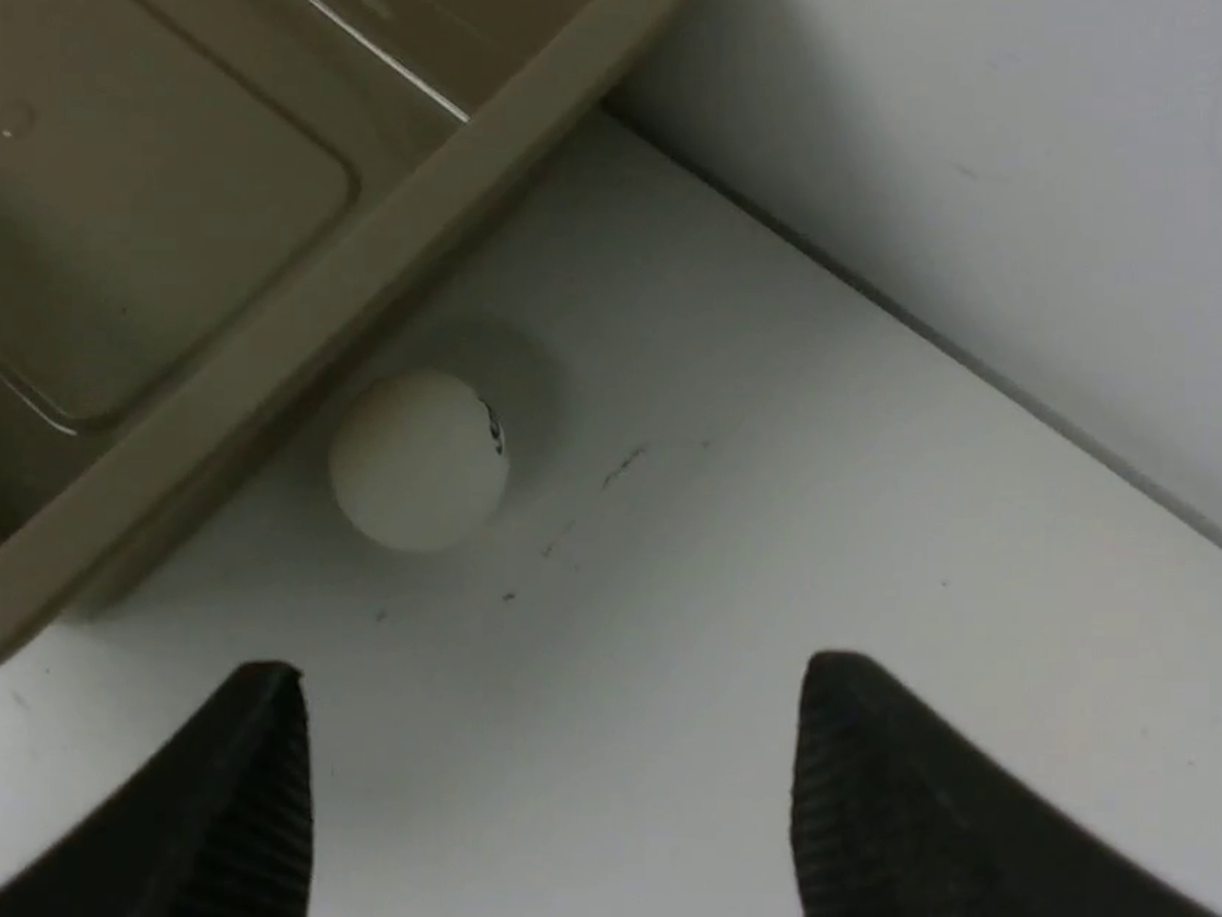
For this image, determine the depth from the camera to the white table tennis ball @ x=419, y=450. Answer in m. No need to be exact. 0.29 m
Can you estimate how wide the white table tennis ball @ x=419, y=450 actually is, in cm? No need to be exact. 4 cm
